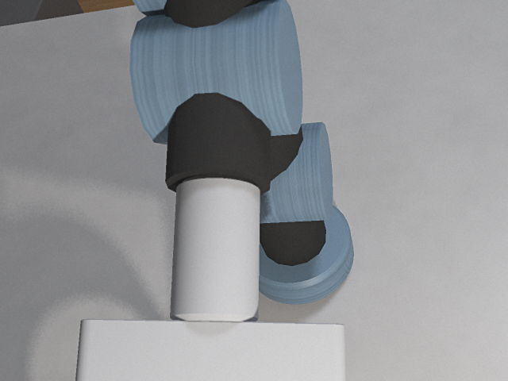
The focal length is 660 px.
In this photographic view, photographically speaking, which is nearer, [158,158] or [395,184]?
[395,184]

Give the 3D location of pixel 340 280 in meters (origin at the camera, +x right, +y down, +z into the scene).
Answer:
(0.077, 0.081, 0.590)

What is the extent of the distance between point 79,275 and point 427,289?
0.344 m

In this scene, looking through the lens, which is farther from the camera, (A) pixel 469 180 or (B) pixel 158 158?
(B) pixel 158 158

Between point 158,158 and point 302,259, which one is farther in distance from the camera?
point 158,158

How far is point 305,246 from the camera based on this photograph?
566 millimetres

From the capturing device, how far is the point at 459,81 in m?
0.726

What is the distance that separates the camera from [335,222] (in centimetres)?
60.2

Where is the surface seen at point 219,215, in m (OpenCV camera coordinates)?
(-0.018, 0.013, 0.347)

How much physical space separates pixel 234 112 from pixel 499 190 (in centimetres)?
36.4

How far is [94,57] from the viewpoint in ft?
2.972

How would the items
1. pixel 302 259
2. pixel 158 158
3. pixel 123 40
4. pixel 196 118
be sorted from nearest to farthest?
pixel 196 118, pixel 302 259, pixel 158 158, pixel 123 40

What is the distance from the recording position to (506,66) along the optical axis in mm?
724

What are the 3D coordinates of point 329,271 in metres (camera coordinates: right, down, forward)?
(0.065, 0.070, 0.573)

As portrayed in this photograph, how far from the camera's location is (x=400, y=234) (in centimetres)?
62.0

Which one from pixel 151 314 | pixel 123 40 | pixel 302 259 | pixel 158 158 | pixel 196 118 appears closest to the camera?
pixel 196 118

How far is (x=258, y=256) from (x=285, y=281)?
0.221 metres

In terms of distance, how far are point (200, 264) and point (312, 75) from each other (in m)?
0.489

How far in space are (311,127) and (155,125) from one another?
163mm

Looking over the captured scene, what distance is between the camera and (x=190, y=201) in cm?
35.3

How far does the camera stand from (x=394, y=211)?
63.7 centimetres

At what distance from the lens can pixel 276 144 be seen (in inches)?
18.56

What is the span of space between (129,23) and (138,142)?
0.801 ft
